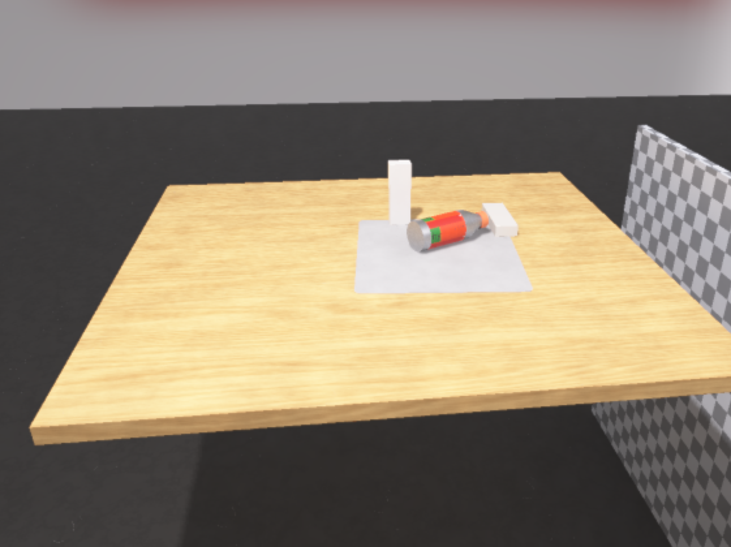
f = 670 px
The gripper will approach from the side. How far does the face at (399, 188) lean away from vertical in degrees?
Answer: ~0 degrees.
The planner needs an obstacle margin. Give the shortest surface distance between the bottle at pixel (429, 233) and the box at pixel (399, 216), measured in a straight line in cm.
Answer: ~8 cm.
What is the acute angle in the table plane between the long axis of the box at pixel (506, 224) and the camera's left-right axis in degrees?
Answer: ~86 degrees.
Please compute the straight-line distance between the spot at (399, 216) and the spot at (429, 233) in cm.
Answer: ~14 cm.
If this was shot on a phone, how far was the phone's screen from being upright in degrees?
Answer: ~26 degrees.
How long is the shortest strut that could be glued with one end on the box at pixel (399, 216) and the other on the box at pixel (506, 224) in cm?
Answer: ~15 cm.
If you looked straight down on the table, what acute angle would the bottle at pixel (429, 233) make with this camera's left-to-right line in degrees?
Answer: ~30 degrees.
